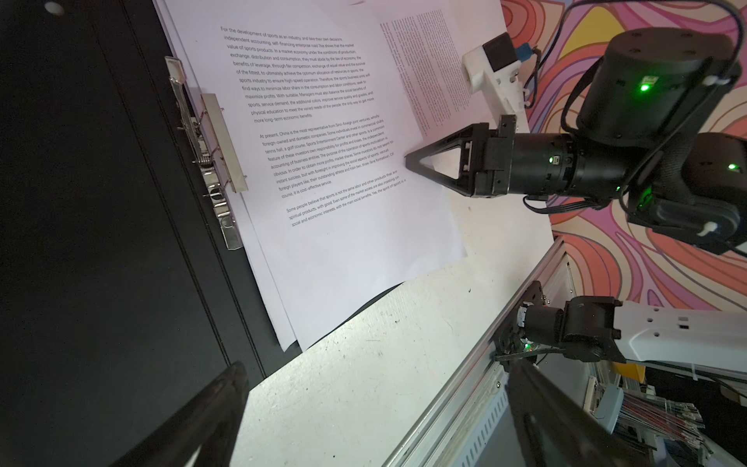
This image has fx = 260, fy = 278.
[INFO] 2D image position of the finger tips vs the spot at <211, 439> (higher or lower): Higher
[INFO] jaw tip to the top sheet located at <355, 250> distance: 0.193 metres
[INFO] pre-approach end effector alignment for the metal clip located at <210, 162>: Left 0.126 metres / up 0.041 metres
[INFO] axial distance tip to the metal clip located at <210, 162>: 0.143 metres
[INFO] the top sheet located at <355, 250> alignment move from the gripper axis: Left 0.019 metres / down 0.058 metres
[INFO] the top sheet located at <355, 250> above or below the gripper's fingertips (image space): Above
